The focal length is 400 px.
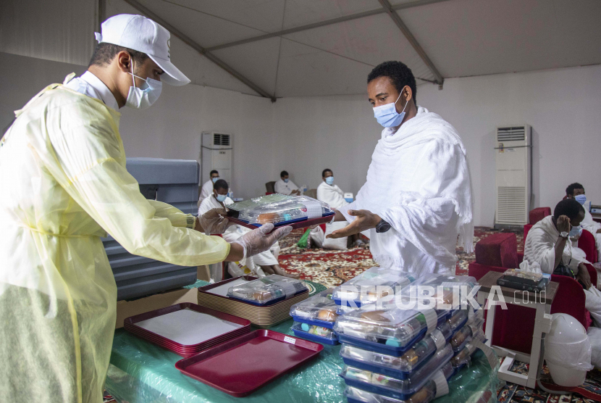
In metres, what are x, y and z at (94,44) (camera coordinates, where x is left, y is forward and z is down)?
(3.55, 6.82, -2.70)

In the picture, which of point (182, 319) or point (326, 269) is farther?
point (326, 269)

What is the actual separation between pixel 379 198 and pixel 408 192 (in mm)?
188

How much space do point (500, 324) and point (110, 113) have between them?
280cm

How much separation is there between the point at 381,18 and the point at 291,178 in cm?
535

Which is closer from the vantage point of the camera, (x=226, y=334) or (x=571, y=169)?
(x=226, y=334)

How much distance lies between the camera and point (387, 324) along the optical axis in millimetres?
765

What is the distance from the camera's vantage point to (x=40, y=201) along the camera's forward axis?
90 centimetres

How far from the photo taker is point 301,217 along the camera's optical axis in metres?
1.31

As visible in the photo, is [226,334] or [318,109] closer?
[226,334]

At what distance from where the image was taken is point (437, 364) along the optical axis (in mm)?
847

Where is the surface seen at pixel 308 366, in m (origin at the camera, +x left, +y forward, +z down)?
(-0.02, 0.97, 0.40)

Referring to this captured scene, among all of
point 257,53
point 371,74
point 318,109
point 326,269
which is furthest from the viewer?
point 318,109

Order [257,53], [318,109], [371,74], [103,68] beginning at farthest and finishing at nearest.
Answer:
[318,109] > [257,53] > [371,74] > [103,68]

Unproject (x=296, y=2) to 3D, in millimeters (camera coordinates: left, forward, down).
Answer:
(67, 6645, -3342)

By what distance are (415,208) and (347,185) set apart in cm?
881

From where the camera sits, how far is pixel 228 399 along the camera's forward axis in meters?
0.82

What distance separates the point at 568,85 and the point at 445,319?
26.4ft

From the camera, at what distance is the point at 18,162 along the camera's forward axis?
0.90 metres

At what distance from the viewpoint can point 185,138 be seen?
925 centimetres

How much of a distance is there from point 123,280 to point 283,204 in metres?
0.64

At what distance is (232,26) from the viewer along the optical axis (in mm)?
7836

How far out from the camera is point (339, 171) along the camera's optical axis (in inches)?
403
